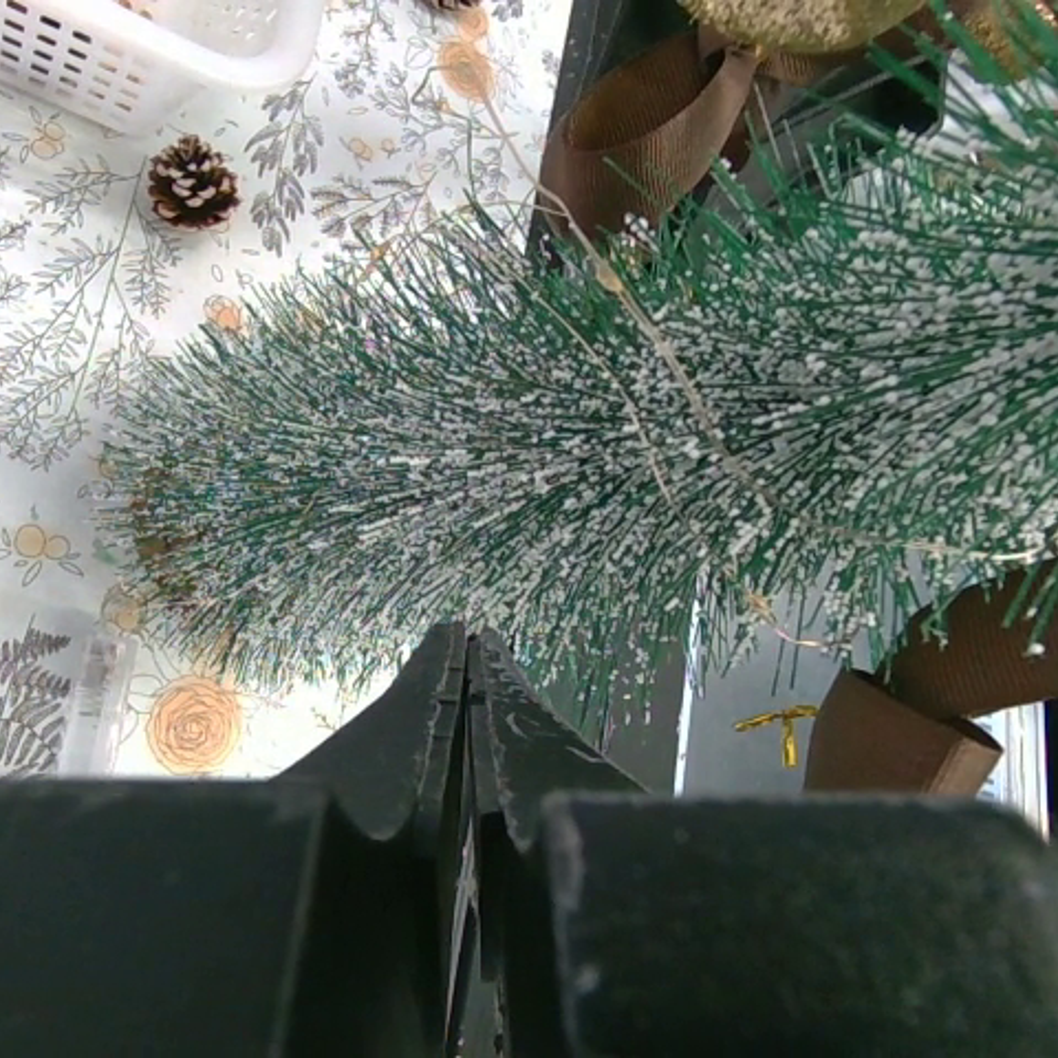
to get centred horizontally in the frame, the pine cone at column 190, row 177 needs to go right.
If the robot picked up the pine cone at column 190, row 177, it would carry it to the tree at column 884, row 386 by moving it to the right in the frame.
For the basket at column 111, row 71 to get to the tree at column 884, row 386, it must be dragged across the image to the right.
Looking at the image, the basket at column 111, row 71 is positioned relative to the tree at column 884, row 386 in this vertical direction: up.
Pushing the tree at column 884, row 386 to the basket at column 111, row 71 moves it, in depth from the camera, farther
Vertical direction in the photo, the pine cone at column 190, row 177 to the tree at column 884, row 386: down.
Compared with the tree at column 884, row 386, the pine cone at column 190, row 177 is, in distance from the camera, farther.
